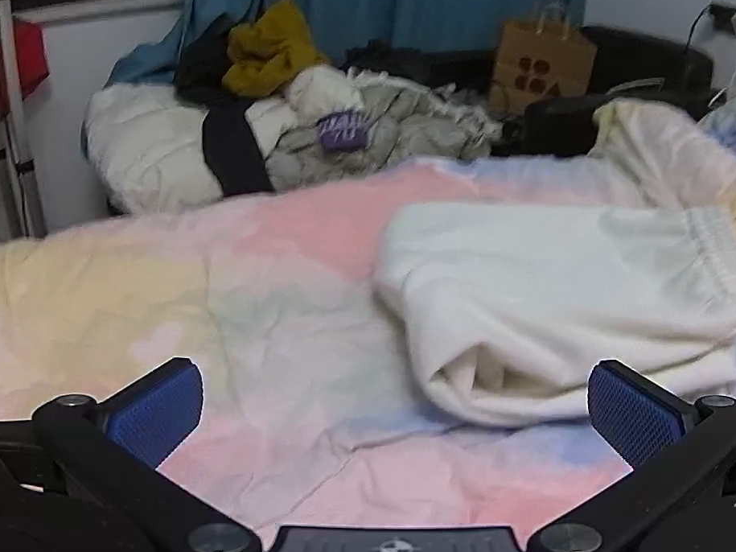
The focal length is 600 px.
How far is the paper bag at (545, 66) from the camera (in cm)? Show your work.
Physical size ≈ 30.9 cm
Opposite edges: (495, 59), (590, 74)
Size in pixels = √((590 − 495)² + (74 − 59)²) = 96 px
Distance from the camera = focal length × physical size ÷ size in pixels = 600 × 30.9 ÷ 96 = 193.1 cm
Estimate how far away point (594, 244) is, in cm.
60.6
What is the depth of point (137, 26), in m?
1.63
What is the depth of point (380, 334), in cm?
55.3
